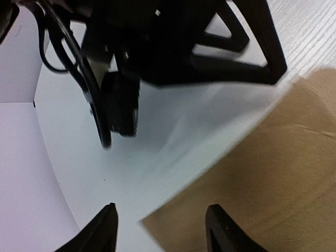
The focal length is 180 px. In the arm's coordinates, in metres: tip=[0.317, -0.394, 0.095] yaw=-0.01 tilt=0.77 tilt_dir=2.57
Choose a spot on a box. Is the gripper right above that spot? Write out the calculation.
Box: at (252, 183)
Going straight down, the gripper lands at: (220, 174)
Error right in the image ≈ 0.032 m
Error up in the image ≈ -0.005 m
Image right, in the arm's axes = (cos(yaw), sin(yaw)) = (cos(-0.01), sin(-0.01)) = (1.000, -0.010)
Image up, in the arm's axes = (-sin(yaw), cos(yaw)) = (0.010, 1.000)
Move = error right × image right + error up × image up = 0.032 × (1.000, -0.010) + (-0.005) × (0.010, 1.000) = (0.032, -0.005) m
Goal = tip + move = (0.317, -0.394) + (0.032, -0.005) = (0.349, -0.399) m
Distance to move = √(0.032² + (-0.005)²) = 0.032 m
Lined up (within 0.02 m)? 0.032 ≥ 0.02, so no
